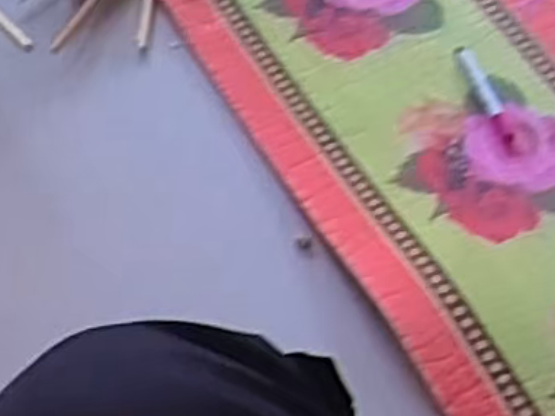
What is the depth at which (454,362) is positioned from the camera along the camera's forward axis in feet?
2.45

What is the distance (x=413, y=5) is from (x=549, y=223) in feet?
0.85

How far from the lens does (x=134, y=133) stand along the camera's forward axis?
0.89 m

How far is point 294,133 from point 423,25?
171mm

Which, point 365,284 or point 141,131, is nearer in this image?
point 365,284

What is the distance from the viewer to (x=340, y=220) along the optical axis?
81.8cm

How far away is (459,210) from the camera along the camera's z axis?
0.82 meters

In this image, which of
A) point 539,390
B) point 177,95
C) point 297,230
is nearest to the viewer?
point 539,390

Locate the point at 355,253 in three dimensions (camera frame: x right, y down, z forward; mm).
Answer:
(62, 37, 798)

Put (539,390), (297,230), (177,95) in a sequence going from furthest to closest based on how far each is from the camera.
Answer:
(177,95)
(297,230)
(539,390)

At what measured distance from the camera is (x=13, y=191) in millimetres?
868

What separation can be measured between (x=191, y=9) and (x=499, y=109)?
29.9cm

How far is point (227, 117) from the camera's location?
89.1 centimetres

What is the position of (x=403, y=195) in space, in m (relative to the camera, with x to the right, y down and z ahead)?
(0.104, -0.010, 0.827)

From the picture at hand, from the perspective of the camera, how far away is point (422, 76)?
0.91 metres

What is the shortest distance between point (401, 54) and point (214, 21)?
0.18 m

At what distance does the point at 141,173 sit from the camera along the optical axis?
0.87 meters

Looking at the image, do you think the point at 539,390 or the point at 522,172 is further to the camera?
the point at 522,172

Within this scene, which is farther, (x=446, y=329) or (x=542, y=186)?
(x=542, y=186)

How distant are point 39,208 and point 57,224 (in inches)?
0.88

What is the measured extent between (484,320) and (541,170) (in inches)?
6.11

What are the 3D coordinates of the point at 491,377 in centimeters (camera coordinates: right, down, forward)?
(16.2, 12.8, 74.2)

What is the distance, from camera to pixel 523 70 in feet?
2.95
